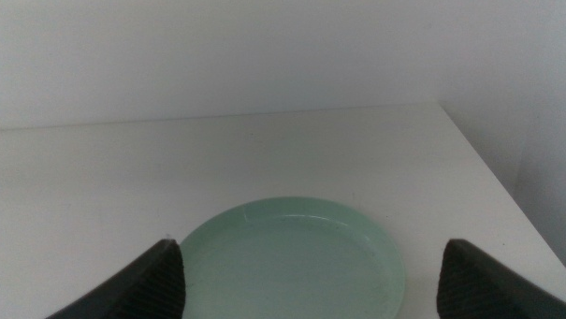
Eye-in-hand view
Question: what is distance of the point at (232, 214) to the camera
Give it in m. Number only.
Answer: 0.397

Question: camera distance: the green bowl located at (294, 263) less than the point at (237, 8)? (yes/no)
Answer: yes

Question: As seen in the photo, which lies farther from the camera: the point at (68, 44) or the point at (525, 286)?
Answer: point at (68, 44)

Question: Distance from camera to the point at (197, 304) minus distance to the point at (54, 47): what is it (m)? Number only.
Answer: -0.273

